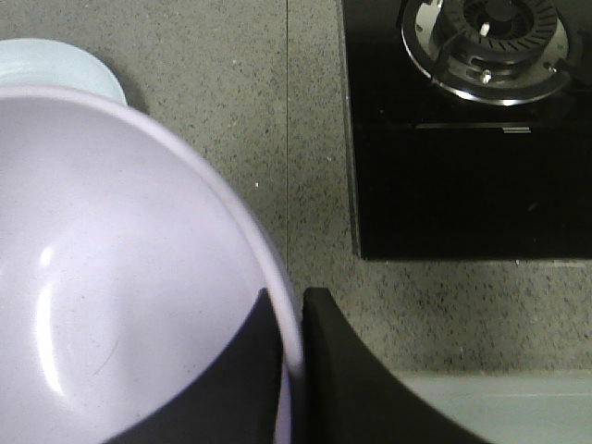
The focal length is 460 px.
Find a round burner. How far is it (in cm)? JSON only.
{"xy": [489, 42], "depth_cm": 43.3}
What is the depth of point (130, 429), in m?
0.060
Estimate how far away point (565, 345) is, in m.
0.341
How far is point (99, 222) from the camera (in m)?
0.149
